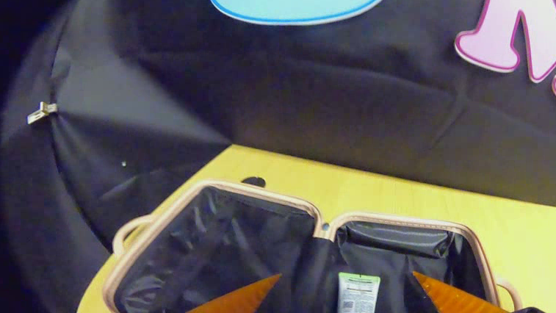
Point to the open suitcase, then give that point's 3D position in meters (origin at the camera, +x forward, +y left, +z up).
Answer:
(394, 228), at (0.297, -0.165, -0.122)

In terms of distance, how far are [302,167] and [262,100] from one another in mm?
208

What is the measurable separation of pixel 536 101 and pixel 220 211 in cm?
58.1

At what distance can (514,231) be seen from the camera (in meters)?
0.28

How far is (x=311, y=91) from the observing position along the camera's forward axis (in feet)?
1.27

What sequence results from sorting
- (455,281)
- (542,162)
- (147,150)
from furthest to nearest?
(147,150)
(542,162)
(455,281)

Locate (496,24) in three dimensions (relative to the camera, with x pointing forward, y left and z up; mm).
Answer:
(174, -284, 235)

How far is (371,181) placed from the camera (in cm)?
49.3

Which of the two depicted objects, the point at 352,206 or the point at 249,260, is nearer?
the point at 249,260

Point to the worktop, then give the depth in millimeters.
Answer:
[533,247], 231 millimeters

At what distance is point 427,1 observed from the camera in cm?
20.8

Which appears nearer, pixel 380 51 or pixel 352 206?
pixel 380 51

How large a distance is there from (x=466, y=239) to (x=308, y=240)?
238 millimetres

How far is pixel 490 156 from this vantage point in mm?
316

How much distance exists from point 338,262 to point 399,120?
0.935ft

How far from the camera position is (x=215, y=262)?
0.27m

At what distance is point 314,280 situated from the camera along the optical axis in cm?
22.8

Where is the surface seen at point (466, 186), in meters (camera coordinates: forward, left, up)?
(0.395, -0.411, -0.074)

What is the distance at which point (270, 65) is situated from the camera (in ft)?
1.23
